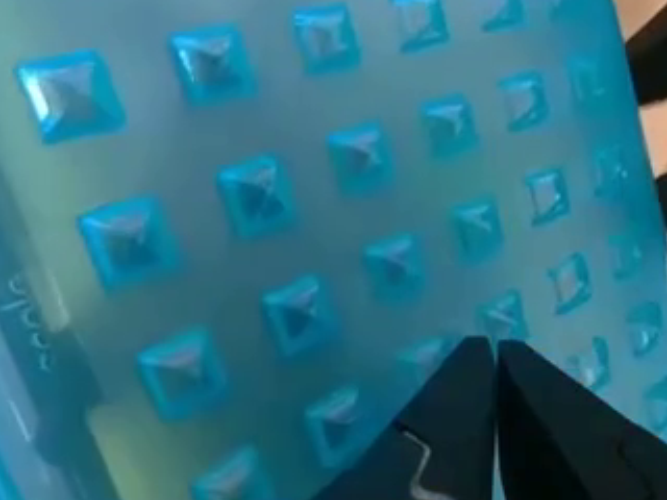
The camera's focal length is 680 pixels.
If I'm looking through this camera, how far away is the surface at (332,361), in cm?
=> Roughly 11.3 centimetres.
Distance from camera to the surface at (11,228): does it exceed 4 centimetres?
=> Yes.
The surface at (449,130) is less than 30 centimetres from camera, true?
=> Yes.
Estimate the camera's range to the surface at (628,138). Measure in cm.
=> Approximately 14.1 centimetres.
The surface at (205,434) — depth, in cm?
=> Around 10.4 centimetres.
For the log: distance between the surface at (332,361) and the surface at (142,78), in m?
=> Looks like 0.052 metres.
